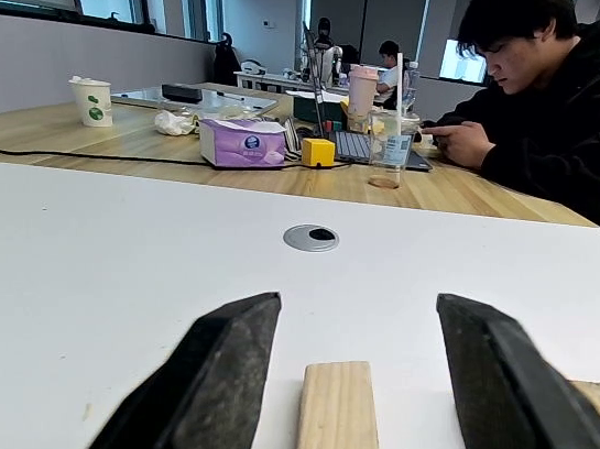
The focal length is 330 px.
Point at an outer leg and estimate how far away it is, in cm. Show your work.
Pixel: (338, 433)
Endpoints: (297, 435), (378, 435)
Size in pixels = 378 - 297 = 81 px
True size ≈ 3.5 cm
Distance = focal length × true size / size in pixels = 330 × 3.5 / 81 = 14.3 cm
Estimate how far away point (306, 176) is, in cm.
58.6
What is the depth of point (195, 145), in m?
0.64
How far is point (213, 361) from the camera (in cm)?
6.2
